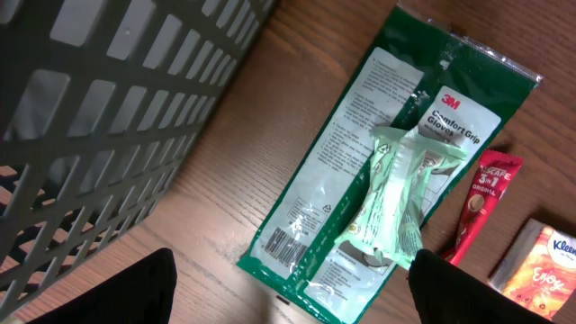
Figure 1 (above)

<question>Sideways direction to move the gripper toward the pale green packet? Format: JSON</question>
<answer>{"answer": "right"}</answer>
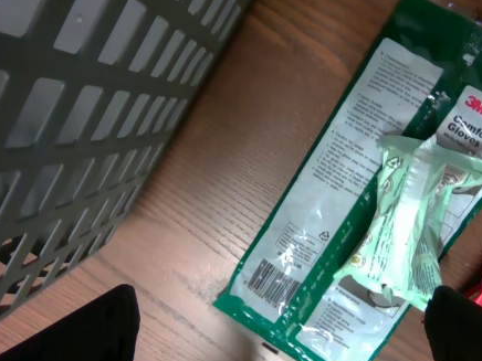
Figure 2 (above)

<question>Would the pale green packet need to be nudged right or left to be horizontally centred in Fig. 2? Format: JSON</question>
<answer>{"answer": "left"}</answer>
